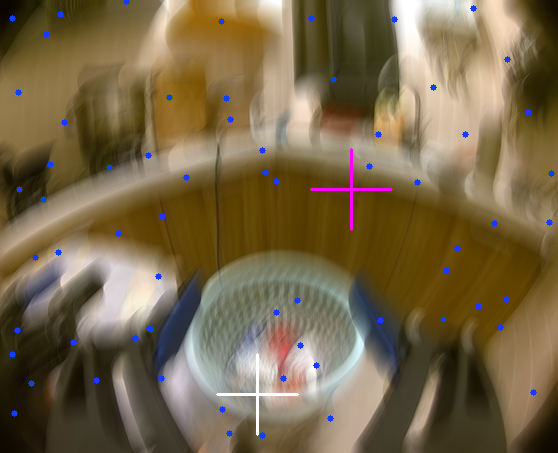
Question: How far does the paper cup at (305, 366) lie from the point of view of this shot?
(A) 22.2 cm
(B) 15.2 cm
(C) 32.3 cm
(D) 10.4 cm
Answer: C

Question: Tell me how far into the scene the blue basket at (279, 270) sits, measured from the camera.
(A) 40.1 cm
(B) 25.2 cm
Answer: A

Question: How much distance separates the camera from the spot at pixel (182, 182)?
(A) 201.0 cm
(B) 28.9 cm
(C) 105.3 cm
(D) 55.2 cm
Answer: D

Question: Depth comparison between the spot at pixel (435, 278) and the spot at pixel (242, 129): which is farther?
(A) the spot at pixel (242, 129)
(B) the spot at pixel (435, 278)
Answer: A

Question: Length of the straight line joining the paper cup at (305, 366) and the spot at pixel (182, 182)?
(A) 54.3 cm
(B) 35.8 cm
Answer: A

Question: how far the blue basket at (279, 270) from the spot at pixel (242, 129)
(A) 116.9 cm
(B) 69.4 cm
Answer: B

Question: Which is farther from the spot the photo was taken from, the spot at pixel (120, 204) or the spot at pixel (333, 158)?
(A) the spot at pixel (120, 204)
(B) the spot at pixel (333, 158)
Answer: B

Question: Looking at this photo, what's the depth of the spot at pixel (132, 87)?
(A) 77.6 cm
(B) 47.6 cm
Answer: B

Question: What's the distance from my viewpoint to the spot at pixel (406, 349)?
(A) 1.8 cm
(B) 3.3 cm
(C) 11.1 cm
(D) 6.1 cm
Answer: D

